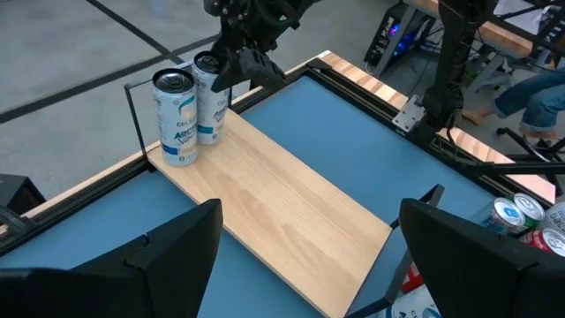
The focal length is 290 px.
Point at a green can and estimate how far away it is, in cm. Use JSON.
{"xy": [528, 206], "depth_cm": 51.9}
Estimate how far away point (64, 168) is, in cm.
126.3
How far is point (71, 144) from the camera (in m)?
1.350
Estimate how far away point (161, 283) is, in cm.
6.4
